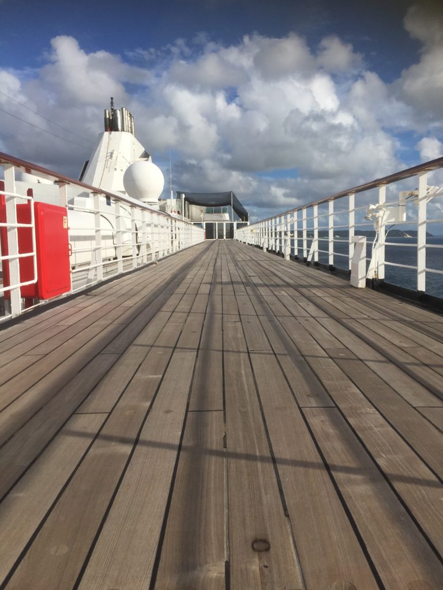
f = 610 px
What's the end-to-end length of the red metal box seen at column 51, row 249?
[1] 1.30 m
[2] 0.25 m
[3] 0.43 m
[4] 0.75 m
[4]
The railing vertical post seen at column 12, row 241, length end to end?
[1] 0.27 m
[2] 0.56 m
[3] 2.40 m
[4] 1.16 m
[4]
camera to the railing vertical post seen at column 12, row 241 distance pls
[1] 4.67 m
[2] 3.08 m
[1]
